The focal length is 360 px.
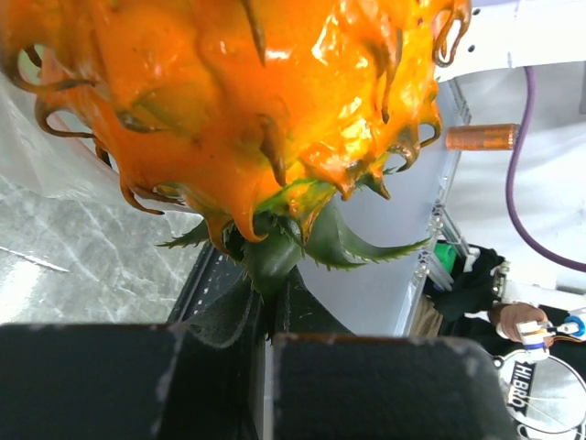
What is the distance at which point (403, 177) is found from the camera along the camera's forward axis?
0.713 meters

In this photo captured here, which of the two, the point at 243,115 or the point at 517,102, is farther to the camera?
the point at 517,102

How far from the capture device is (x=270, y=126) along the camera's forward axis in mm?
77

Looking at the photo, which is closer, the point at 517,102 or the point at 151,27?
the point at 151,27

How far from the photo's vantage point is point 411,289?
2.604 ft

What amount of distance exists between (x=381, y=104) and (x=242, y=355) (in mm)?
64

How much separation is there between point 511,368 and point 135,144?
1080mm

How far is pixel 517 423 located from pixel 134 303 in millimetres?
956

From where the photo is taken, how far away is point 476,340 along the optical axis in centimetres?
94.5

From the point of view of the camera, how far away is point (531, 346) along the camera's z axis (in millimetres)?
820

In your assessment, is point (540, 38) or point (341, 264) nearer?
point (341, 264)

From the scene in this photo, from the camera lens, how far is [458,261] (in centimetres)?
98.0

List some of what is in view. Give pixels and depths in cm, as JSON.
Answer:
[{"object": "orange toy pineapple", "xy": [230, 92], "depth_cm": 7.5}]

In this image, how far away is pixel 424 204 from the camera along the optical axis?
2.640 feet

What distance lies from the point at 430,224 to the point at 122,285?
0.706 meters

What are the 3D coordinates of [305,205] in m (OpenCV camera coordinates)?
(0.004, -0.004, 0.097)

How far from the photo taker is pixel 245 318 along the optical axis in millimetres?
83

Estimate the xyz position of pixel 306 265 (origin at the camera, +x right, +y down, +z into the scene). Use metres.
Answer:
(0.021, 0.061, 0.514)
